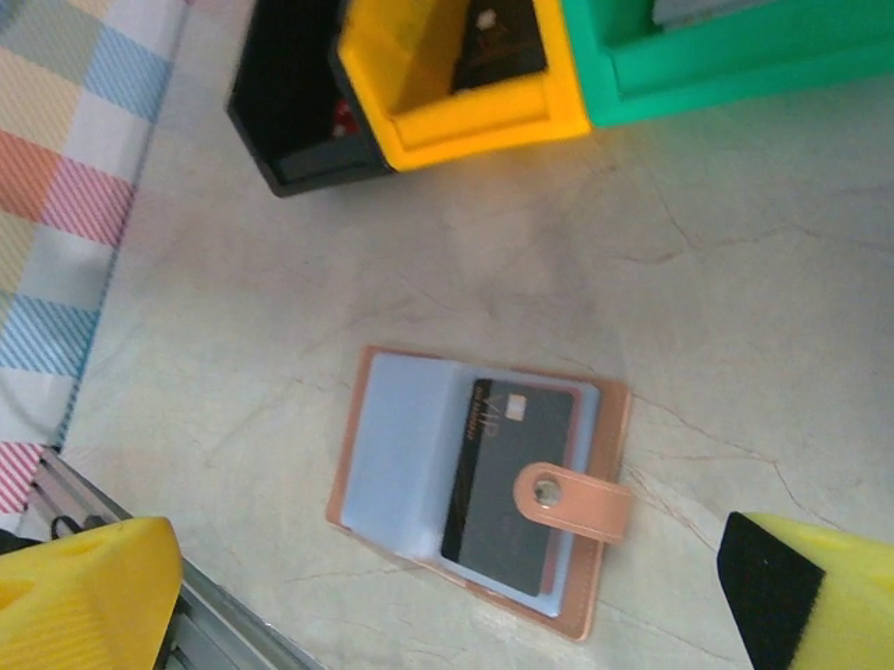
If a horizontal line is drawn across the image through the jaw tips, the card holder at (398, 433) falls above it.
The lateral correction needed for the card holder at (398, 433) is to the left.
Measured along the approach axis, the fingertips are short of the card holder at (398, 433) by 163 mm.
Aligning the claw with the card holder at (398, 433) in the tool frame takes 24 mm to the left and 96 mm down.
